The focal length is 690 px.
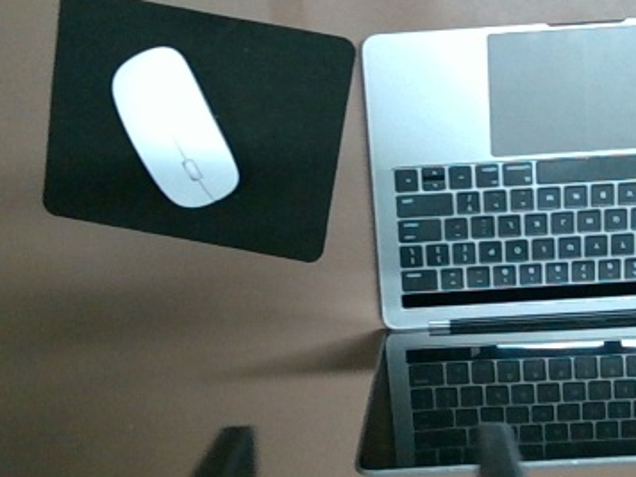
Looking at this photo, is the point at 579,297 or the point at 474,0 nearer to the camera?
the point at 474,0

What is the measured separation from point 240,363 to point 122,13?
0.26m

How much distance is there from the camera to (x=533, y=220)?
473 mm

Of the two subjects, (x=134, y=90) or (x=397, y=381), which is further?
(x=134, y=90)

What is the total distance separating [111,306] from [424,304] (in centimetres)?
23.2

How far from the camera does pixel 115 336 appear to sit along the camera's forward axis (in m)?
0.55

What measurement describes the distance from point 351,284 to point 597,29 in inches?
9.75

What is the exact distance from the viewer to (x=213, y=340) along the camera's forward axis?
0.54m

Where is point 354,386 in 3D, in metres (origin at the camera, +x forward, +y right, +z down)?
(0.530, 0.029, 0.111)

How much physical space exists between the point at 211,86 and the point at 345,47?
0.318 ft

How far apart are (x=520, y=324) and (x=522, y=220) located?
0.255ft

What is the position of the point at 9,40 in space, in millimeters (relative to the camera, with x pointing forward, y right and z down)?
(500, -211, -138)

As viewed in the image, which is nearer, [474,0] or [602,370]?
[602,370]

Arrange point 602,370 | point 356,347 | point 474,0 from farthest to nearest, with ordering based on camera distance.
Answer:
point 356,347
point 474,0
point 602,370

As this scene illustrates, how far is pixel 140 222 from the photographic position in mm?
520

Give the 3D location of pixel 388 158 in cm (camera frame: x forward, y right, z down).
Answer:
(47.7, 4.9, -5.6)

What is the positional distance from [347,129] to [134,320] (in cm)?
21.5

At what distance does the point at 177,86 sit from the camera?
0.47m

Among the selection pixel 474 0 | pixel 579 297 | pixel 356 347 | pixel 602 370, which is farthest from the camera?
pixel 356 347

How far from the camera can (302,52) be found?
47.3cm

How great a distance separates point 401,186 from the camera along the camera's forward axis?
1.577ft

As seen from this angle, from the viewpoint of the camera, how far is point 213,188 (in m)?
0.49

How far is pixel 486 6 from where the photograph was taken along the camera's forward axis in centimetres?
44.7
